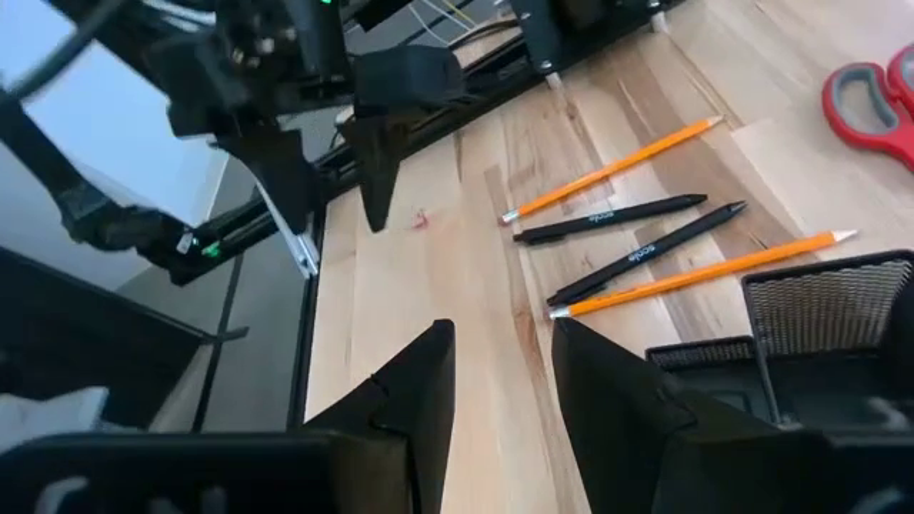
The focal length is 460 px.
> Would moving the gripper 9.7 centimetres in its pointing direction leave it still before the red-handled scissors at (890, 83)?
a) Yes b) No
a
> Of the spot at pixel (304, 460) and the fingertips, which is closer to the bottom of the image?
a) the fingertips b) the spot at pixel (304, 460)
b
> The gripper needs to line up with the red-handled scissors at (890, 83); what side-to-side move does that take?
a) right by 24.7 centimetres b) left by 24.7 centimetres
a
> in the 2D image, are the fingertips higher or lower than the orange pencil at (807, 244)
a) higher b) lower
b
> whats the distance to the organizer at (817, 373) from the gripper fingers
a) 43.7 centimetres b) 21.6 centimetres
b
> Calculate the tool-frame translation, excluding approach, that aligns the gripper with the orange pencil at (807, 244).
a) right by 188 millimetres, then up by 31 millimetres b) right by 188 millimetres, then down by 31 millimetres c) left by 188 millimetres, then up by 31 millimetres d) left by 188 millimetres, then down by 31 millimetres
b
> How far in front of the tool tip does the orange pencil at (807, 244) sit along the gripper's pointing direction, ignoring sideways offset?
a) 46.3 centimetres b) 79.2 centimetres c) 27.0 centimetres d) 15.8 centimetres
d
